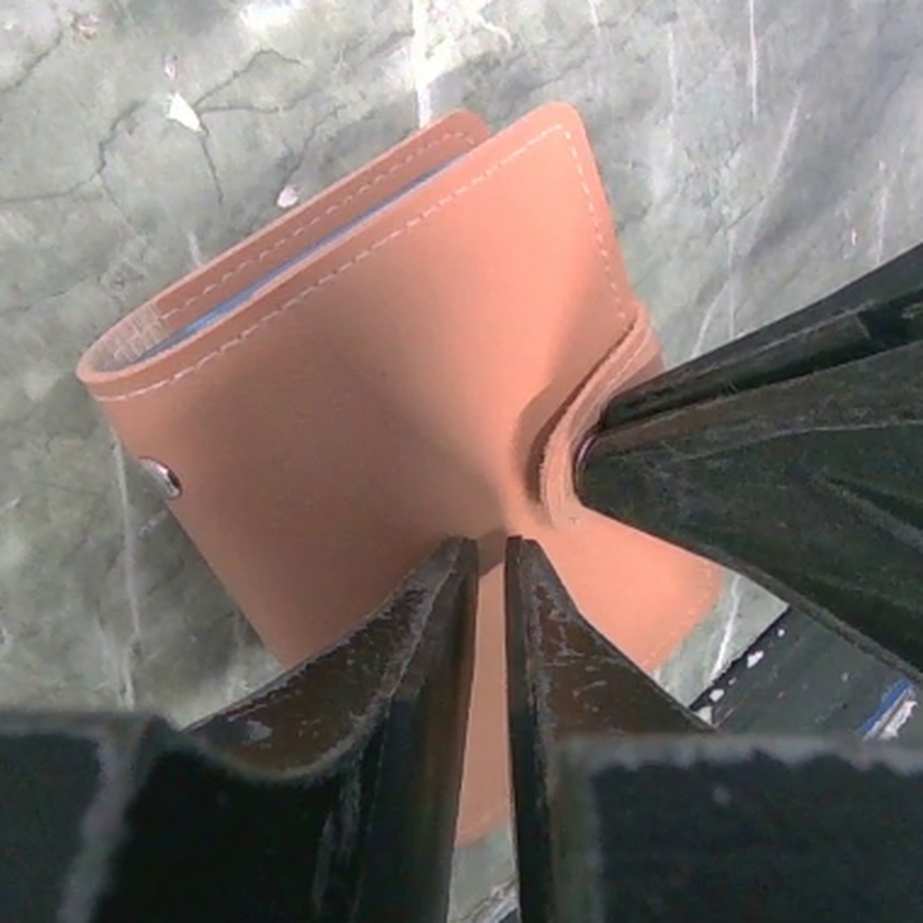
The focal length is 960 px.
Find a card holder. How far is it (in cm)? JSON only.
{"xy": [372, 384], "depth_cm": 12.8}
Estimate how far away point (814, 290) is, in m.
0.215
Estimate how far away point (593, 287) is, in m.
0.147
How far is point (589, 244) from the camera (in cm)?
14.5
